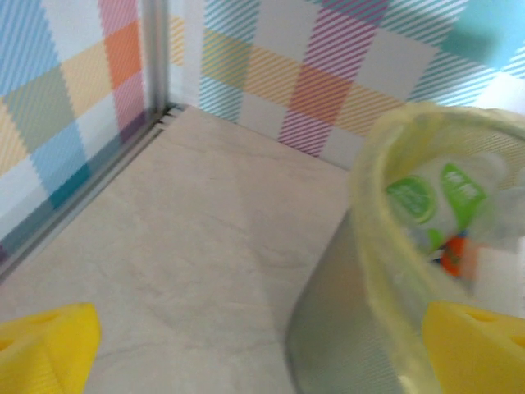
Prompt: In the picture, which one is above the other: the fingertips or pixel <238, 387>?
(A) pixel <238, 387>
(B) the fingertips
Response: (B) the fingertips

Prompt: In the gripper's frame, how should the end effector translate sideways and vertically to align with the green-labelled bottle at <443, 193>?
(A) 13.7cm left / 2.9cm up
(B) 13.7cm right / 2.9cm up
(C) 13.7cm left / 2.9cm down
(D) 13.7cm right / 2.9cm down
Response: (D) 13.7cm right / 2.9cm down

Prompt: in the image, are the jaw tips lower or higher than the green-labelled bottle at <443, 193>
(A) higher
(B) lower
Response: (B) lower

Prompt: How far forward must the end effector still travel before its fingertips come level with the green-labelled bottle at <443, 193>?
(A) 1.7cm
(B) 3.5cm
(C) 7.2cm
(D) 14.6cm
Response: (D) 14.6cm

